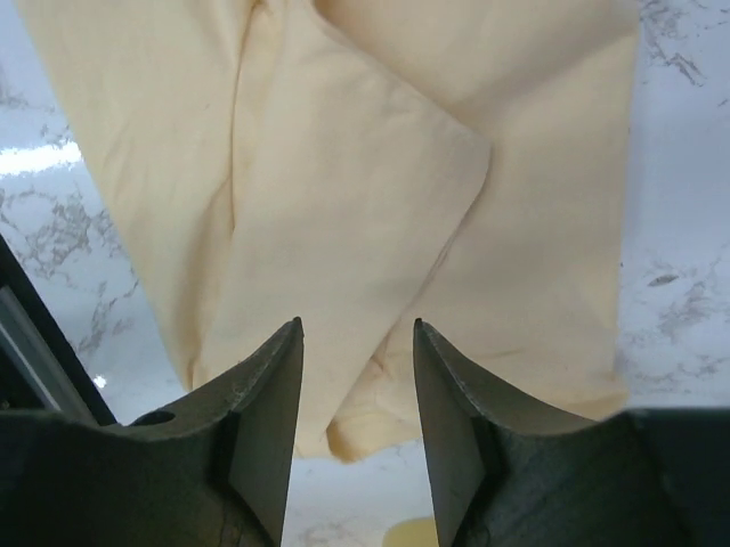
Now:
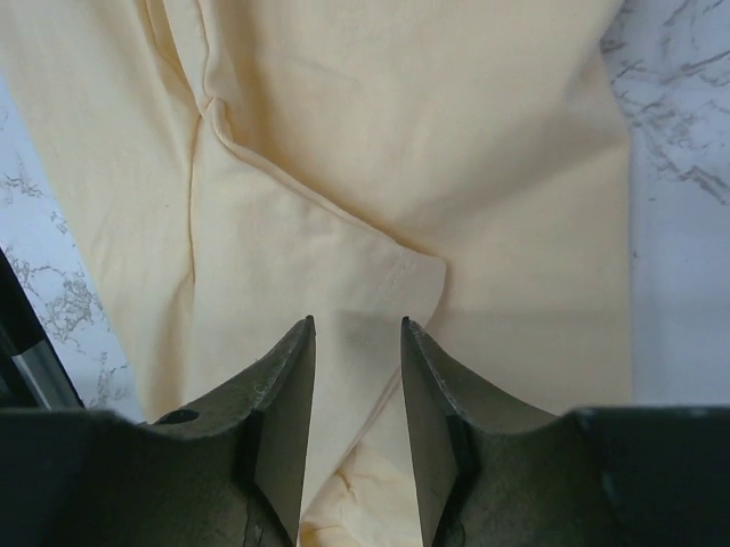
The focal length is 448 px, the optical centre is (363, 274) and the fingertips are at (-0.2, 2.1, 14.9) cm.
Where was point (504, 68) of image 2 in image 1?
out of view
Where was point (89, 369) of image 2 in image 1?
[81, 305]
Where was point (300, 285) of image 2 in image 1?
[368, 169]
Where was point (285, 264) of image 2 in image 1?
[358, 148]
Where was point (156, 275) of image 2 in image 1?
[188, 183]
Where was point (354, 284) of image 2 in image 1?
[419, 163]
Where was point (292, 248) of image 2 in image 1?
[368, 131]
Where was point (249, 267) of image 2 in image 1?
[320, 153]
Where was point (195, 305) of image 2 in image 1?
[242, 207]
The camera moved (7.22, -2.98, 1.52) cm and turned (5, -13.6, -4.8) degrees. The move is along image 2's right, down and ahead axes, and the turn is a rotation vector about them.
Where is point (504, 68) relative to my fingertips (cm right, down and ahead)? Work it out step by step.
In image 1: out of view, so can't triangulate
Depth by eye: about 13.0 cm
Right of the camera = (x - centre x) * depth / focal length = (504 - 363) * 13.0 / 448 = 4.1 cm
Down from the camera = (y - centre y) * depth / focal length = (68 - 274) * 13.0 / 448 = -6.0 cm
Offset = (right, down, depth) - fingertips = (4.1, -6.0, 13.0) - (-0.2, 2.1, 14.9) = (4.3, -8.1, -1.9) cm
Is that point where the fingertips would close? no
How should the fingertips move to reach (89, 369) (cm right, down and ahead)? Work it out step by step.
In image 1: (81, 305)
Lens distortion: small
With the camera's turn undone = (81, 305) rotated by (-5, 13.6, 4.8) degrees = (208, 322)
Disparity in x = 208 - 89 = 119 px
Pixels from centre = 208 - 363 = -155 px
Depth = (focal length * move right - pixels from centre * move ahead) / disparity = (448 * 7.22 - (-155) * 1.52) / 119 = (3234.56 - (-235.6)) / 119 = 3470.16 / 119 = 29.2 cm
Right of the camera: about -18.1 cm
Down from the camera: about 6.3 cm
Offset = (right, down, depth) - fingertips = (-18.1, 6.3, 29.2) - (-0.2, 2.1, 14.9) = (-17.9, 4.2, 14.3) cm
Is that point where the fingertips would close? no
